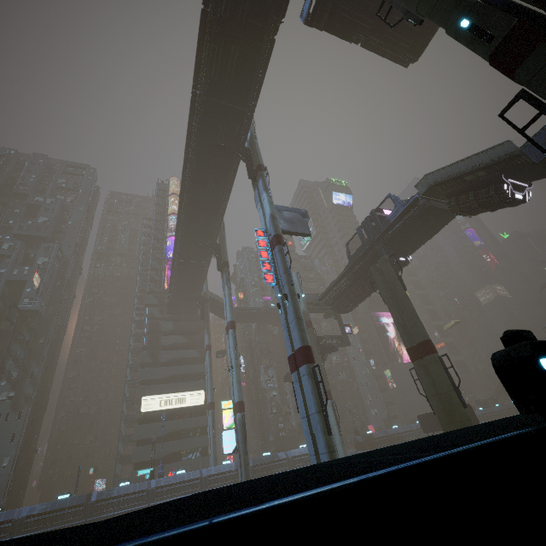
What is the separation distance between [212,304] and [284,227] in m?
34.6

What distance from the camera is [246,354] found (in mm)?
62656

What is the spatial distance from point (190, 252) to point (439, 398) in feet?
114

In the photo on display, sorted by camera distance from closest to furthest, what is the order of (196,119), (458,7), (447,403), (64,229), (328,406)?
(458,7)
(447,403)
(196,119)
(328,406)
(64,229)

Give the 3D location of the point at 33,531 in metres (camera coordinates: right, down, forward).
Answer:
(-23.68, 25.54, 27.02)

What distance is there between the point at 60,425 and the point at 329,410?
64498mm

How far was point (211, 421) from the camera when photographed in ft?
131

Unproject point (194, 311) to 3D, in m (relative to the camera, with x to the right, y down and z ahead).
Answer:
(-16.02, 7.88, 55.44)

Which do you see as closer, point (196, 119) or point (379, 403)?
point (196, 119)

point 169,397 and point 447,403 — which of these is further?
point 169,397

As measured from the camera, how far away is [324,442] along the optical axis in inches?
543

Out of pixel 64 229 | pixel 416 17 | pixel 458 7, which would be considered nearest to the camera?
pixel 458 7

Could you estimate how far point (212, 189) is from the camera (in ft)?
106

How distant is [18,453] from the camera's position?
131ft

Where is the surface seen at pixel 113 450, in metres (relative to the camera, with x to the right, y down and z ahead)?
(-36.22, 40.27, 61.81)

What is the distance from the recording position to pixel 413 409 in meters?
62.8

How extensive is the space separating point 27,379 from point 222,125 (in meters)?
50.3

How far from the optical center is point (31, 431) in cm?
4538

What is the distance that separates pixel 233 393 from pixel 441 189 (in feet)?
90.6

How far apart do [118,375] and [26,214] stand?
143 feet

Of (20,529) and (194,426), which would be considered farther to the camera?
(194,426)

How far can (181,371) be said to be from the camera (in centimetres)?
5056

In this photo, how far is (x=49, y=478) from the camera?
56.5 metres
